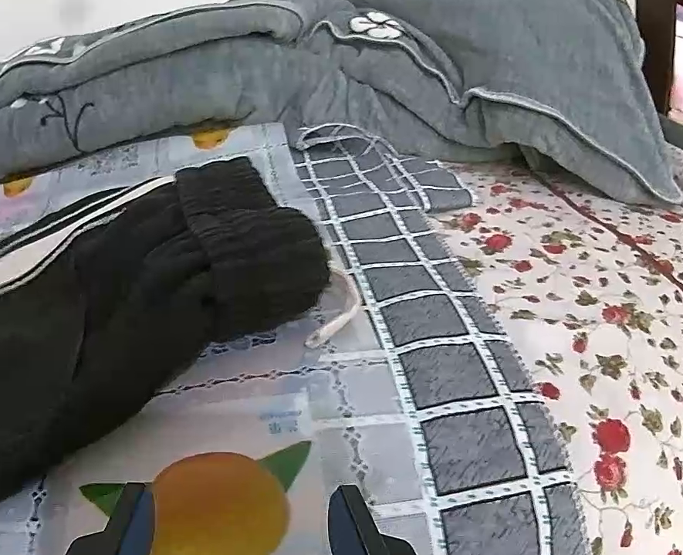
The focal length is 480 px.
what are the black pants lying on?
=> the black pants are lying on a sheet or cover printed with orange fruit.
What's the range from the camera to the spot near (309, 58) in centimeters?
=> The spot near (309, 58) sits about 49.1 centimeters away.
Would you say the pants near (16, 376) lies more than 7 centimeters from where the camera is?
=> yes
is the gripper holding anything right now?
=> no, nothing
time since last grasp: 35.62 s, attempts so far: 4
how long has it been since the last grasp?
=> it's been 35.62 s since the last grasp.
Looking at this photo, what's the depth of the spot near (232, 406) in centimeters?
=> Roughly 18.2 centimeters.
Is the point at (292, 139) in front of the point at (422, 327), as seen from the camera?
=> no
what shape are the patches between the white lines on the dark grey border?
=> they're roughly square or rectangular.
